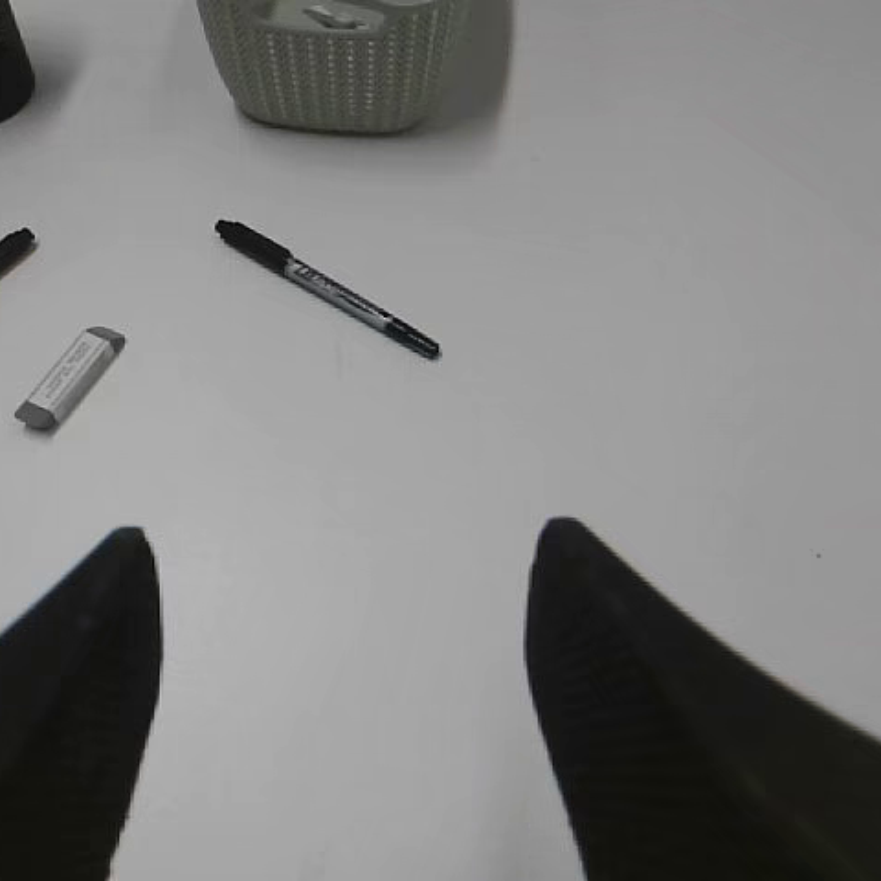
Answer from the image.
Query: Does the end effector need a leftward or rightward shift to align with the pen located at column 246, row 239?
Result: Left
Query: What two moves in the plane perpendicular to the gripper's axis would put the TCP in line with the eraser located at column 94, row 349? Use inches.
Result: 4.5 in to the left, 3.0 in down
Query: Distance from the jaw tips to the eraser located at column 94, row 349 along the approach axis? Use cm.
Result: 29.9 cm
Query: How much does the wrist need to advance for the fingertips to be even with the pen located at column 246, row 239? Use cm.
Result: 36.0 cm
